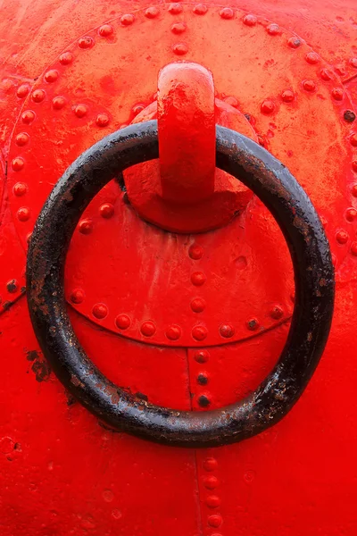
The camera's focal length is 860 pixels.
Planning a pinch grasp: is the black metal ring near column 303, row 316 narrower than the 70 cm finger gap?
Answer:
yes
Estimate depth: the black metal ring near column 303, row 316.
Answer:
roughly 50.3 in
